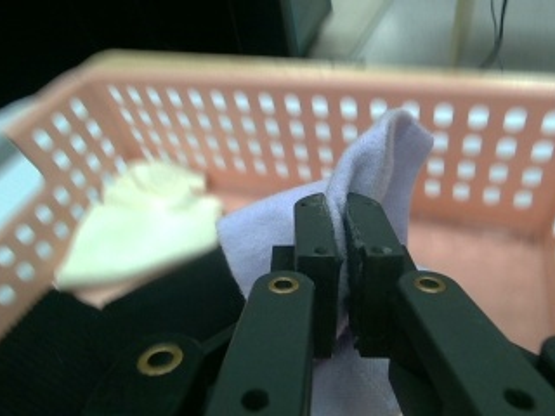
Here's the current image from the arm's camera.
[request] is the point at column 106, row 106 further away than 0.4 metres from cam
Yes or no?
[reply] no
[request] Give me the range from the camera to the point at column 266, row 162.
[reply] 0.233 metres
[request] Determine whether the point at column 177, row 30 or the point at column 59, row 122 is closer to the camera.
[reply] the point at column 59, row 122
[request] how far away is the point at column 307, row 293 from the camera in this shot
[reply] 0.068 metres
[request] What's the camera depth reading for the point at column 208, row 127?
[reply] 0.231 metres
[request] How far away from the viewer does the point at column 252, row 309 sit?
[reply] 0.065 metres
